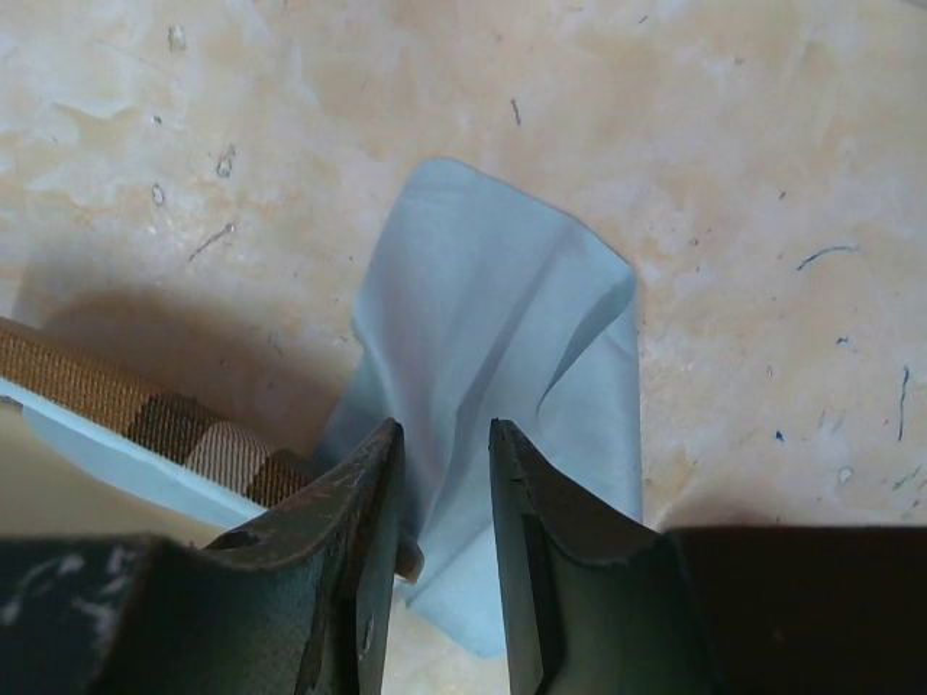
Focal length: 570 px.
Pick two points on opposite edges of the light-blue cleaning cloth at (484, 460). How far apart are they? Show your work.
Real size ≈ 15.0 cm
Endpoints: (440, 627), (551, 209)
Apparent size = √((551 - 440)² + (627 - 209)²) = 432 px
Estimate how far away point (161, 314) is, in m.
0.19
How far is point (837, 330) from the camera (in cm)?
17.6
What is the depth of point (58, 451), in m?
0.19
